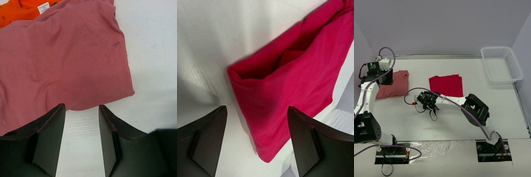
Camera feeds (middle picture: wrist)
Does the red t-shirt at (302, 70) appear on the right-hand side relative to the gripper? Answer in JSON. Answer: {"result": true}
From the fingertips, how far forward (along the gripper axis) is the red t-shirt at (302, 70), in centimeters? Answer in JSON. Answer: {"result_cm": 4.4}
